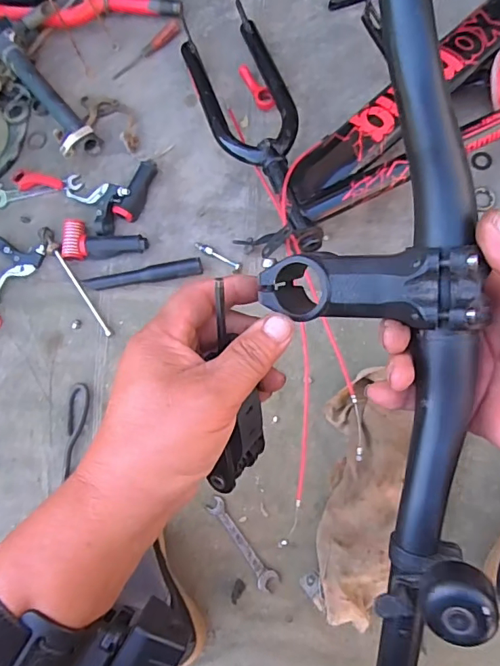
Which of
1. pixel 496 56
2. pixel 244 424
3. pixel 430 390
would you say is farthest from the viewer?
pixel 496 56

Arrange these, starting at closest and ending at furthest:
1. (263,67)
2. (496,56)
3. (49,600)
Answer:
(49,600) → (496,56) → (263,67)

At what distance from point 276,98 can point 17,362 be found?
577 millimetres

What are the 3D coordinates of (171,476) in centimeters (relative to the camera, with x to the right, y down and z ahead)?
(-3.8, 6.9, 23.2)

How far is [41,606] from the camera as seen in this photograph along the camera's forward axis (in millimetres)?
218

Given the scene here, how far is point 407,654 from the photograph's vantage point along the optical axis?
26.5cm

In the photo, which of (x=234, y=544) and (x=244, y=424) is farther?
(x=234, y=544)

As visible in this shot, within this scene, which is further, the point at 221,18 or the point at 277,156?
the point at 221,18

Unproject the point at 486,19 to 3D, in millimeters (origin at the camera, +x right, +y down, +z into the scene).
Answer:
(345, -459, 708)

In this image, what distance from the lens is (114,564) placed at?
0.767ft

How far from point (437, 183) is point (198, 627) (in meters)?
0.68

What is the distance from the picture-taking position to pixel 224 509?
71.1cm

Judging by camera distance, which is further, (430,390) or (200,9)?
(200,9)

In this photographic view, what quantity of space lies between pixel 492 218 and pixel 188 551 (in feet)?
2.11

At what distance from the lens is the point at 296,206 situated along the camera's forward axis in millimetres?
675

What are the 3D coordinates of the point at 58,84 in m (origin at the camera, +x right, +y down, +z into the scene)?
(-0.318, -0.413, 0.805)

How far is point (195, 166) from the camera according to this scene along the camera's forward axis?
789mm

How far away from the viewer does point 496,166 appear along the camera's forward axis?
2.436ft

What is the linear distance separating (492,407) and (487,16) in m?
0.70

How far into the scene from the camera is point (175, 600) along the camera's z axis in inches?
24.92

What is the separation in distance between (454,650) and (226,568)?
0.33 m

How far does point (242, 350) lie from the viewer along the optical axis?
24.9 cm

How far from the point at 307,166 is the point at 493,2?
0.37 metres
